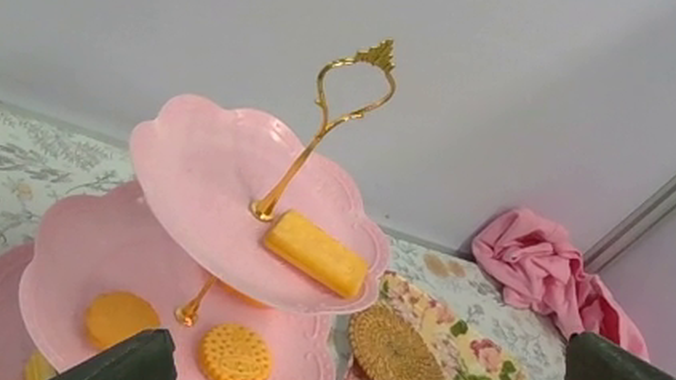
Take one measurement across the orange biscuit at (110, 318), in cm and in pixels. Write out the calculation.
True span ≈ 3.5 cm
Edge pixels: (86, 328), (147, 303)
Apparent span = √((147 - 86)² + (328 - 303)²) = 66 px
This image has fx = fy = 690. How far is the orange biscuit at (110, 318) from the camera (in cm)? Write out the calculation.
Distance = focal length · true span / apparent span = 690 · 3.5 / 66 = 36.6 cm
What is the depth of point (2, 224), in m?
0.52
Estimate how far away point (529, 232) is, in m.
0.92
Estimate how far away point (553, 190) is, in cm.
92.3
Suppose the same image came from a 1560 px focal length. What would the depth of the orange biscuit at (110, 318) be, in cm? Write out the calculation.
Distance = focal length · true span / apparent span = 1560 · 3.5 / 66 = 82.7 cm
